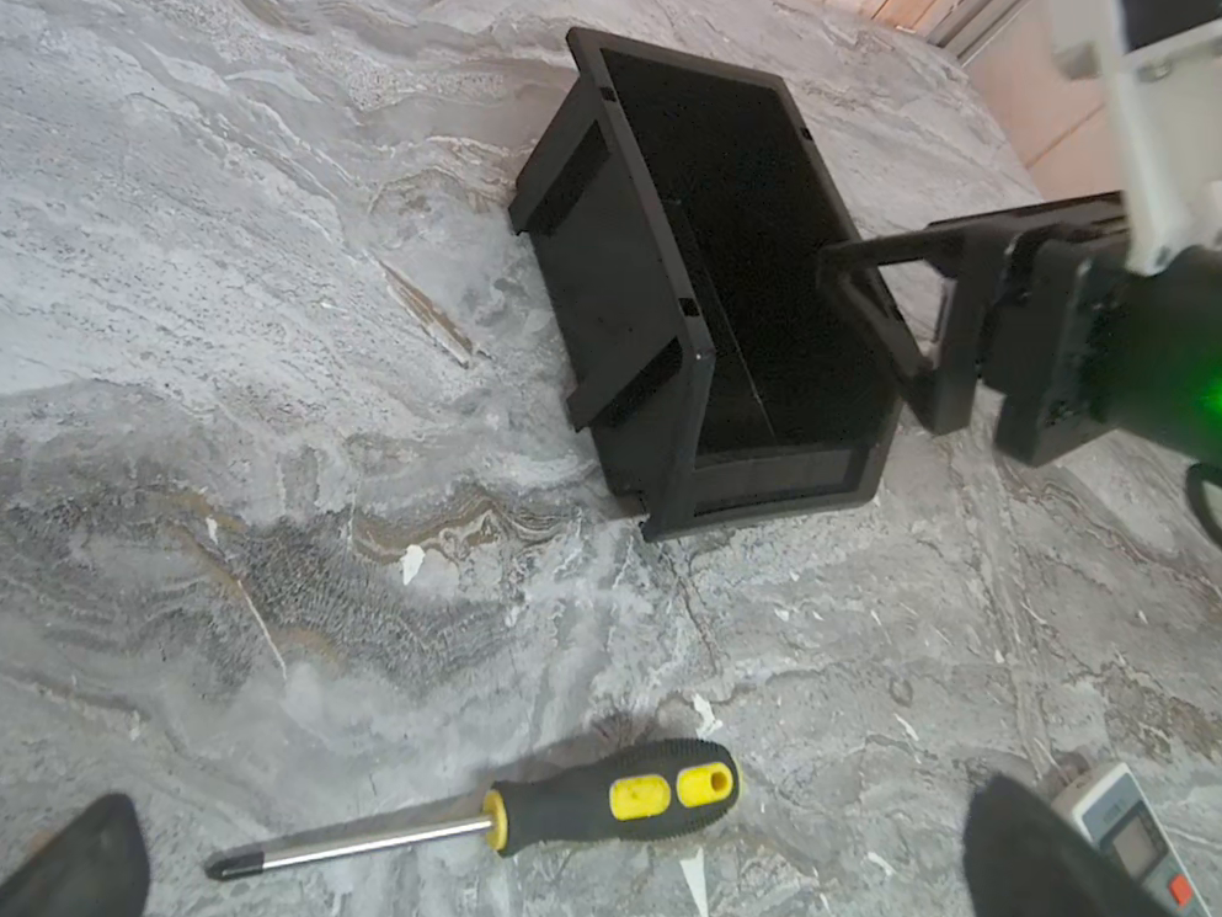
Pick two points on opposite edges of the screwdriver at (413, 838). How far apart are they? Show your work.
Physical size ≈ 15.1 cm
Opposite edges: (212, 879), (737, 774)
Size in the image = √((737 − 212)² + (879 − 774)²) = 535 px
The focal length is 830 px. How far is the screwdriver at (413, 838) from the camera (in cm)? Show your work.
Distance from the camera = focal length × physical size ÷ size in the image = 830 × 15.1 ÷ 535 = 23.4 cm
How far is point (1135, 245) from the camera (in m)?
0.23
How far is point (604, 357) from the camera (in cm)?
31.0
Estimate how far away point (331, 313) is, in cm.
29.7
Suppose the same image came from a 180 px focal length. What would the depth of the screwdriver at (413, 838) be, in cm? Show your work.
Distance from the camera = focal length × physical size ÷ size in the image = 180 × 15.1 ÷ 535 = 5.1 cm
